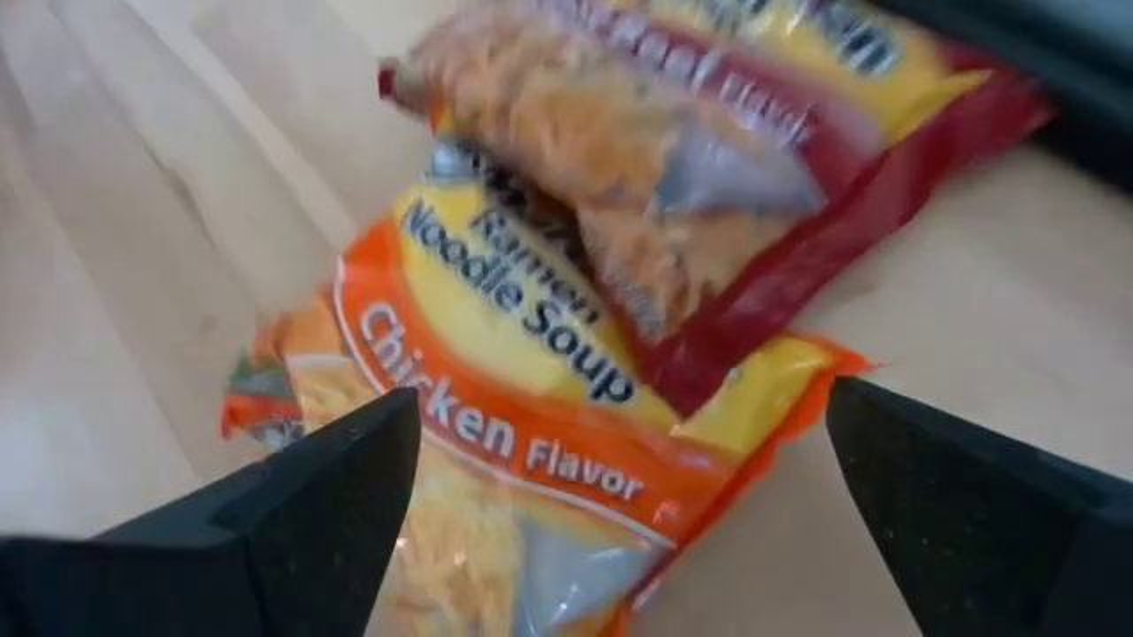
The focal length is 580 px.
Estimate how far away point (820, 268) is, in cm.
13.1
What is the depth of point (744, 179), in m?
0.12
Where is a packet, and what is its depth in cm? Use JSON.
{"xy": [576, 483], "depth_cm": 11.6}
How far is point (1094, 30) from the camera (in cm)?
13.1
